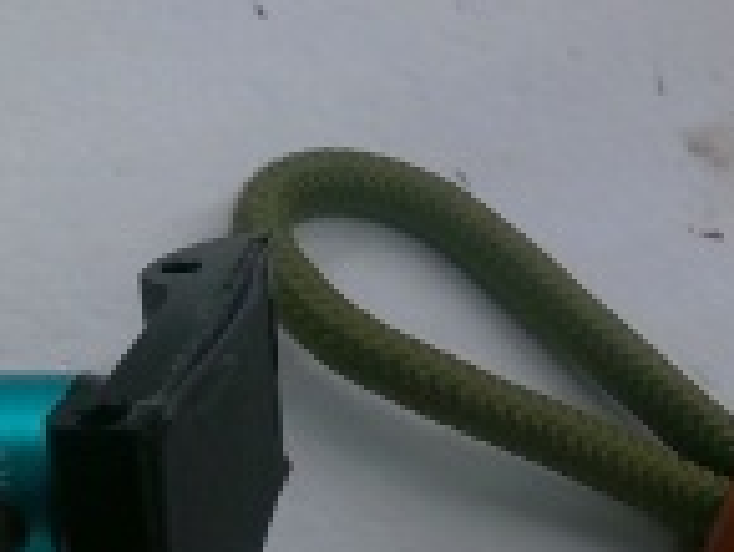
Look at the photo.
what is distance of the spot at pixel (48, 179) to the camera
5.4 in
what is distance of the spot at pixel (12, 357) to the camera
4.9 in
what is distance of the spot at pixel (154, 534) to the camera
2.7 in
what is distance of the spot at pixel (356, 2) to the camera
6.4 in
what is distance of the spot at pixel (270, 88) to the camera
5.9 in
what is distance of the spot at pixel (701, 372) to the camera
5.3 in
